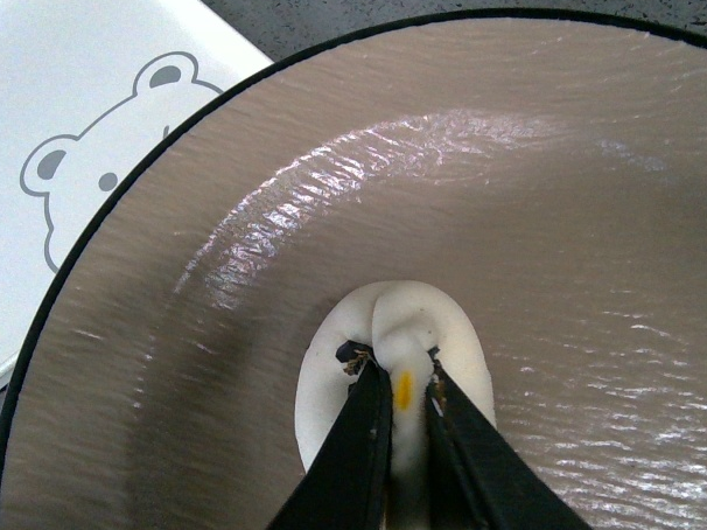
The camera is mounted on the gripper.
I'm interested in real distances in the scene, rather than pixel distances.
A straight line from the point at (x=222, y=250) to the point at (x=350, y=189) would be 0.043 m long.
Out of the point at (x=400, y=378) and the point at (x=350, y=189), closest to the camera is the point at (x=400, y=378).
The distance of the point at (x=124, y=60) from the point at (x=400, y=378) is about 0.259 m.
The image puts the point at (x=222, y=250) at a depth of 0.141 m.
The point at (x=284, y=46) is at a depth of 0.229 m.
